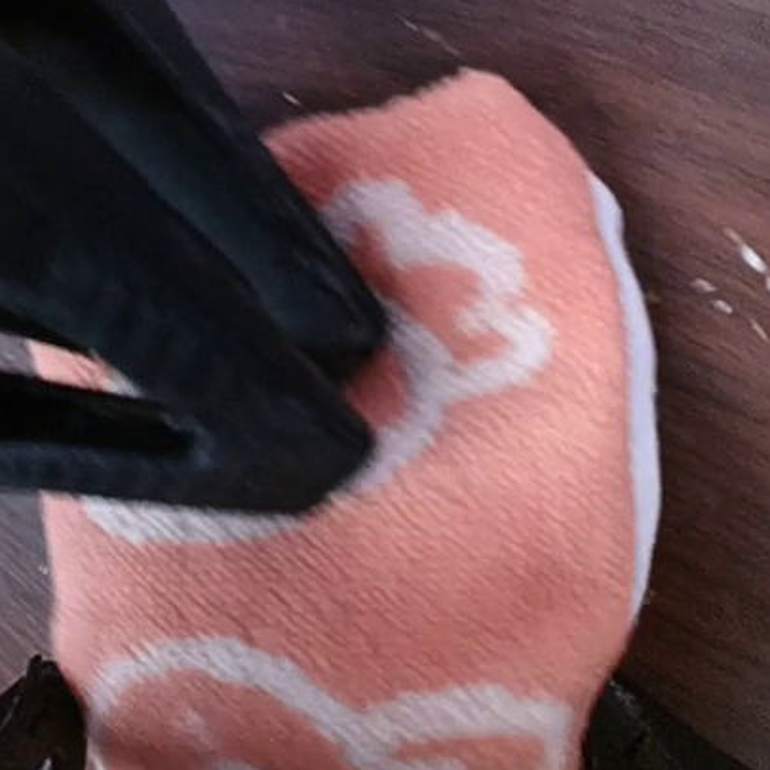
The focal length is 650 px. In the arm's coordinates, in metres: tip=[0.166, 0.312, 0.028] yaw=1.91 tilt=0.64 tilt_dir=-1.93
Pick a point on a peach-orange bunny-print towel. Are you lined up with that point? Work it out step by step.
Peach-orange bunny-print towel: at (396, 654)
Where the gripper would land if lowered vertically: (320, 702)
Offset right in the picture ≈ 0.022 m
Offset up in the picture ≈ 0.023 m
Picture right, in the arm's axes = (cos(yaw), sin(yaw)) = (cos(1.91), sin(1.91)) = (-0.333, 0.943)
Picture up, in the arm's axes = (-sin(yaw), cos(yaw)) = (-0.943, -0.333)
Move = offset right × picture right + offset up × picture up = 0.022 × (-0.333, 0.943) + 0.023 × (-0.943, -0.333) = (-0.029, 0.013) m
Target = tip + move = (0.166, 0.312) + (-0.029, 0.013) = (0.137, 0.325) m
Length of the move = √((-0.029)² + 0.013²) = 0.032 m
Lined up (within 0.02 m)? 0.032 ≥ 0.02, so no
